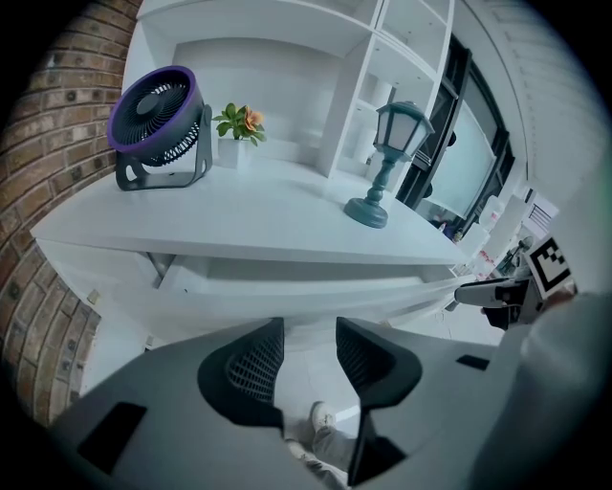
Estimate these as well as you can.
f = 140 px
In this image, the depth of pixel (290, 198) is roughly 214mm.
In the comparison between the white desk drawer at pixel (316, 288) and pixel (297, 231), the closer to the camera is pixel (297, 231).
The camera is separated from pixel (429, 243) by 234mm.
